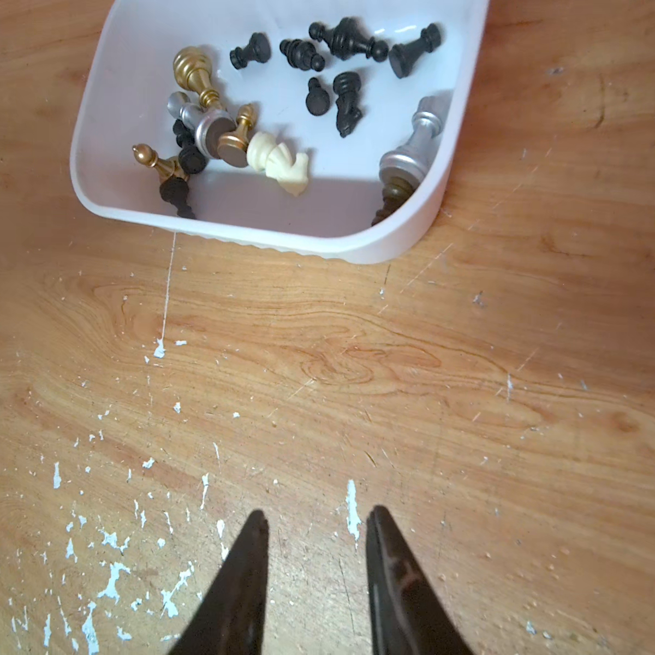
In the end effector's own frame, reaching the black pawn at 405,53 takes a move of 0.048 m to the right, 0.121 m up and 0.193 m forward.
